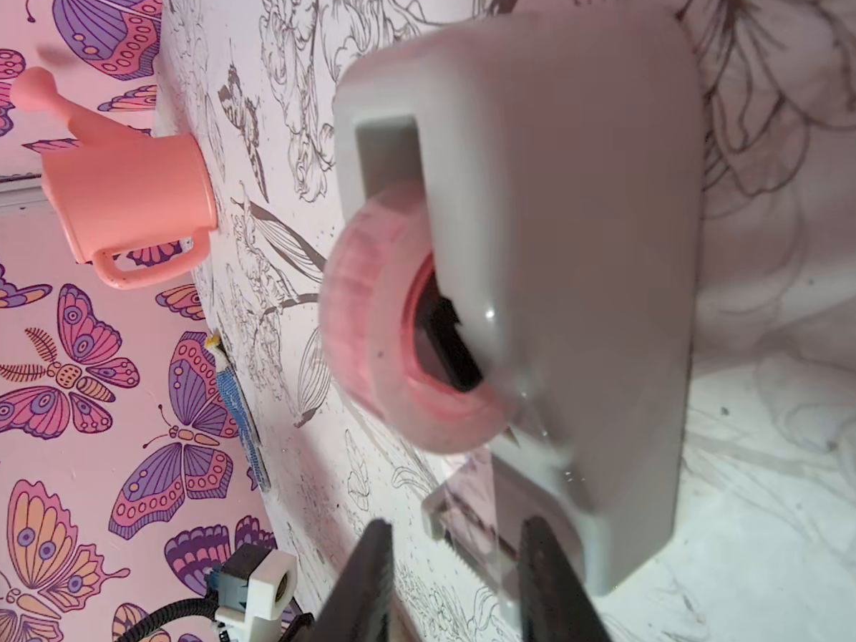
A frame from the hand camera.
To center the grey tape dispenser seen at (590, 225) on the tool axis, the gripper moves 21 mm to the right and 60 mm up.
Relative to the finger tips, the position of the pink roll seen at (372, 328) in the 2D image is higher.
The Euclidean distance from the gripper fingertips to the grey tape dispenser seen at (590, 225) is 64 mm.
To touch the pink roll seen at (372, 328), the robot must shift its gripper 14 mm to the left, 46 mm up and 3 mm forward.
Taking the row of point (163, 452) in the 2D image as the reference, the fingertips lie below it.
